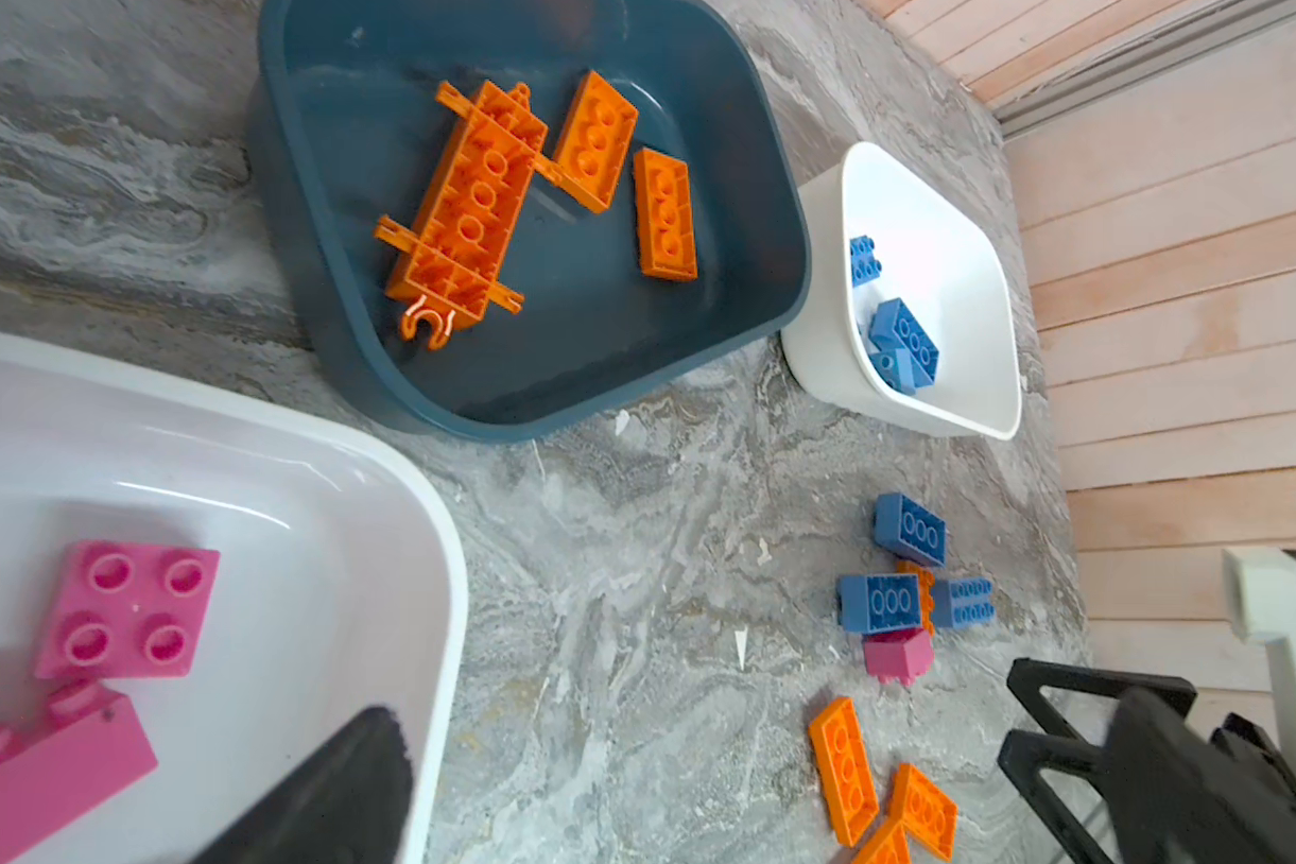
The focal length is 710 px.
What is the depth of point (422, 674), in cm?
20.9
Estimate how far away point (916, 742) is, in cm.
48.5
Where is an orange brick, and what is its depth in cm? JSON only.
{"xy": [833, 732], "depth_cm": 40.6}
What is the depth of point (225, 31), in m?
0.256
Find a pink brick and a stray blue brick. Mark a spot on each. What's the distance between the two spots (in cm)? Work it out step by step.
Pink brick: pixel (27, 781), depth ≈ 16.3 cm
Stray blue brick: pixel (876, 600), depth ≈ 44.8 cm
Difference across the image ≈ 25.2 cm
Depth difference = 44.8 − 16.3 = 28.5 cm
Total distance = √(difference across the image² + depth difference²) = √(25.2² + 28.5²) = 38.0 cm
